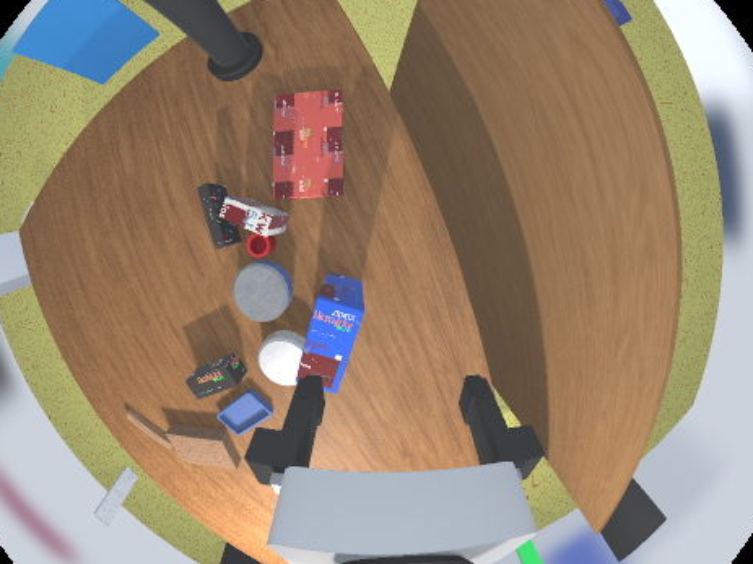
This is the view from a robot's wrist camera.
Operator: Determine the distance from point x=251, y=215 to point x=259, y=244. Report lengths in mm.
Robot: 90
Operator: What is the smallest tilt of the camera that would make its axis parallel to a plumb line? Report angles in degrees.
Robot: 14
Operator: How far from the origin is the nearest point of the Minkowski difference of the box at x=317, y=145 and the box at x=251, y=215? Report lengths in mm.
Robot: 12
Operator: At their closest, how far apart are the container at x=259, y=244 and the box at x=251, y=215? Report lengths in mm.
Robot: 8
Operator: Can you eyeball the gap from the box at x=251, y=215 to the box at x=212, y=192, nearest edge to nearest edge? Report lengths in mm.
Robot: 17
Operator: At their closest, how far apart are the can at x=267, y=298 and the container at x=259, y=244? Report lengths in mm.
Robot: 8
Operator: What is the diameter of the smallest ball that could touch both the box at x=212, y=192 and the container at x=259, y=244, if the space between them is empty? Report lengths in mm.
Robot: 21
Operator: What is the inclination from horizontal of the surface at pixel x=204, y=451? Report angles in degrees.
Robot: 0
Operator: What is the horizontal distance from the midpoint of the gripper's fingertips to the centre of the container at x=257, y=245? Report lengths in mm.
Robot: 161
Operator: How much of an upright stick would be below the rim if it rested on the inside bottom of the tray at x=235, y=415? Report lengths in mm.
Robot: 11
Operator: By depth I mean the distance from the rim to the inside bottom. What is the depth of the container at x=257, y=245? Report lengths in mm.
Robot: 26
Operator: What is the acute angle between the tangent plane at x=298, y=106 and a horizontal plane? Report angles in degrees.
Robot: 0
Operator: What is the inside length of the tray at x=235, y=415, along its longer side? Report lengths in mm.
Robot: 101
